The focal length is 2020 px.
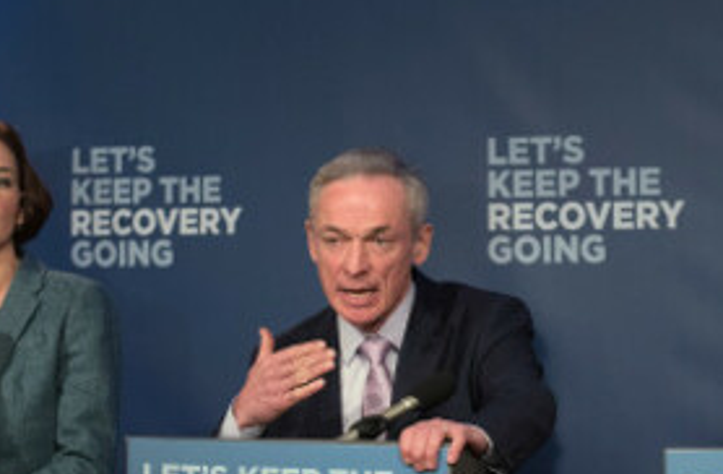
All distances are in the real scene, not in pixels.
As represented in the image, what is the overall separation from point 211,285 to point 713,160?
1.40m

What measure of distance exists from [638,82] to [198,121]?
3.94 ft

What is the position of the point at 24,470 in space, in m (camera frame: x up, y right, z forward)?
(-0.43, -0.61, 3.72)

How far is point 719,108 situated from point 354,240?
183cm

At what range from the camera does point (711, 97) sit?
522 cm

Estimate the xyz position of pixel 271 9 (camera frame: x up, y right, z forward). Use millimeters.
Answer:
(620, -244, 5535)

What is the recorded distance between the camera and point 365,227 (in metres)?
3.68

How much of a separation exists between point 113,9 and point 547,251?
1.39 m

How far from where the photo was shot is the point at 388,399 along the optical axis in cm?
364

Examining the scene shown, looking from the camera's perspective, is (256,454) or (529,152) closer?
(256,454)

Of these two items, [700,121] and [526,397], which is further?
[700,121]

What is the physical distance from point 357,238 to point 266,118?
187cm

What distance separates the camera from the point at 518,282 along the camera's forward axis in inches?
209

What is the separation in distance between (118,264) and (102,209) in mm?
157

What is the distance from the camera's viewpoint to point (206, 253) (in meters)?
5.53

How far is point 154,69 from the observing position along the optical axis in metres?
5.58

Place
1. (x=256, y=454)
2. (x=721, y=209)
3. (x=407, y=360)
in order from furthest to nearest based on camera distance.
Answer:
(x=721, y=209) > (x=407, y=360) > (x=256, y=454)

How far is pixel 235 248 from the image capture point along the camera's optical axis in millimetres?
5508

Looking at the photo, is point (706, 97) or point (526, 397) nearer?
point (526, 397)

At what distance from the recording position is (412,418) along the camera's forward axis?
3.50 meters

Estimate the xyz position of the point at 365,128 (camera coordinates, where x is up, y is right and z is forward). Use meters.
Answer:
(0.29, 0.01, 5.44)

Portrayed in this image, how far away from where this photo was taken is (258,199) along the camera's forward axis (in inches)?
216

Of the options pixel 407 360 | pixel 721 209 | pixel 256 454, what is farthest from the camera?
pixel 721 209
